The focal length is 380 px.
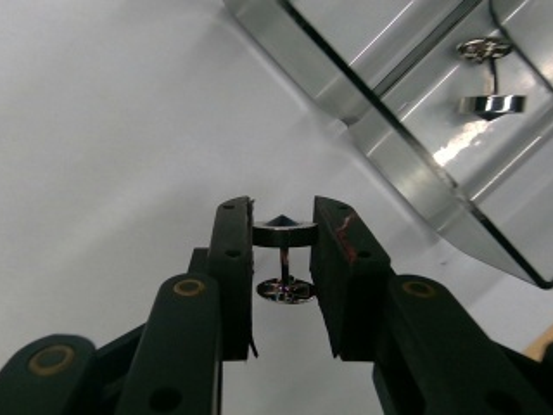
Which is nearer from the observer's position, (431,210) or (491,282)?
(431,210)

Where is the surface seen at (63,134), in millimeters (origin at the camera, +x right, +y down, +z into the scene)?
(-74, -25, 123)

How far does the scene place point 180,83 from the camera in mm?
125

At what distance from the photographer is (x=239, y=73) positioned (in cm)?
12.6

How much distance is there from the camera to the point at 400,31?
0.128 meters

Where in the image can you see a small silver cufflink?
[286, 260]

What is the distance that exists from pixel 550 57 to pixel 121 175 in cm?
15.1

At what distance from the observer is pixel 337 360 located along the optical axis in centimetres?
14.3

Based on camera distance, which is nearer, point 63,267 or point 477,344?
point 477,344

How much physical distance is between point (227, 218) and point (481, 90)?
102mm

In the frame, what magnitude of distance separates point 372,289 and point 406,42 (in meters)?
0.092

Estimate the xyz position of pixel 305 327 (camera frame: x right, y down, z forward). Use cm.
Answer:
(1.0, 4.4, 14.0)

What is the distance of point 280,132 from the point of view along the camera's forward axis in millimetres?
130

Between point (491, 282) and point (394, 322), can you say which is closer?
point (394, 322)

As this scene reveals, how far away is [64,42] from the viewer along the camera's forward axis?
0.120 meters

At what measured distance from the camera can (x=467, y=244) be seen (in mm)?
118

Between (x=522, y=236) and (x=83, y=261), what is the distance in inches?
5.78

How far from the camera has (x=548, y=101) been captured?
13.5 centimetres
